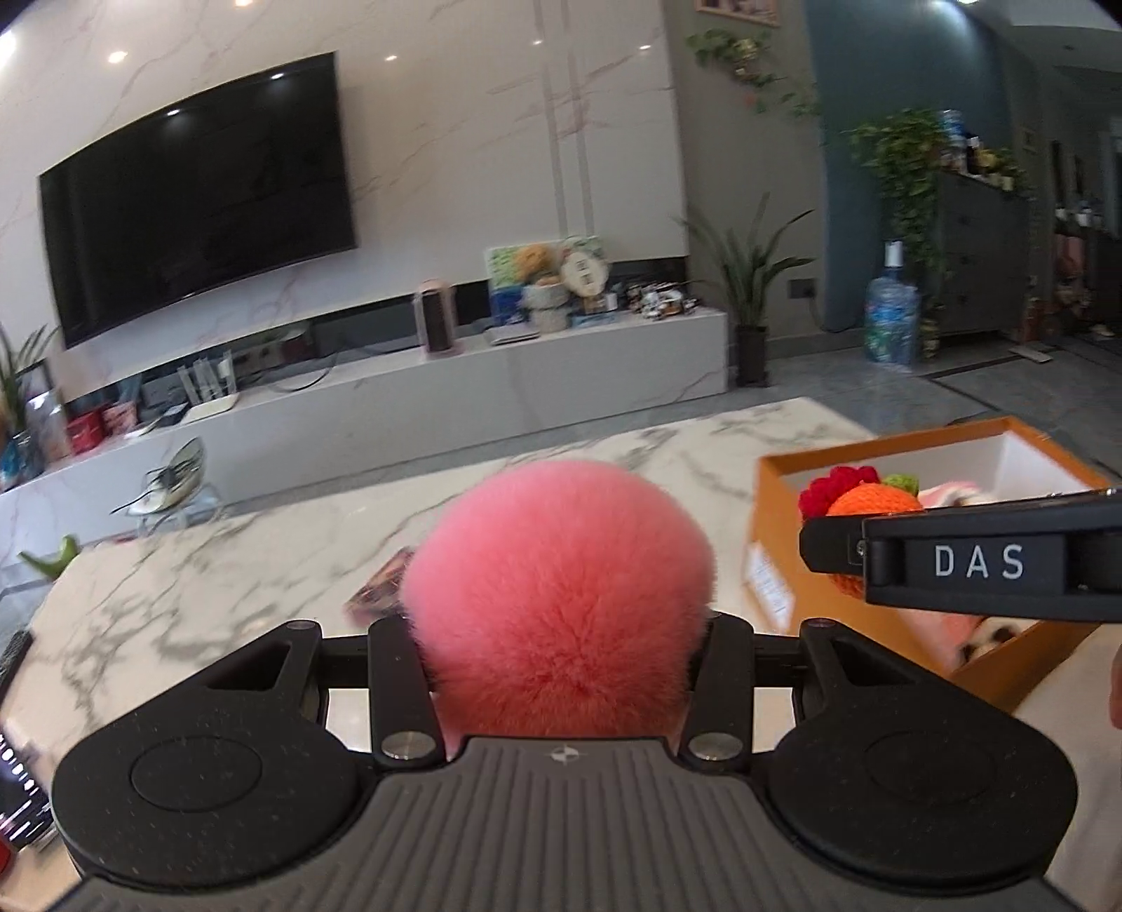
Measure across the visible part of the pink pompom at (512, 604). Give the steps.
Real size ≈ 6.3 cm
Endpoints: (404, 612), (713, 591)
Size in the image = √((713 − 404)² + (612 − 591)²) = 310 px
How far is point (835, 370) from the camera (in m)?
2.016
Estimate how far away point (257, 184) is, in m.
1.244
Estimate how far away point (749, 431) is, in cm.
65.0
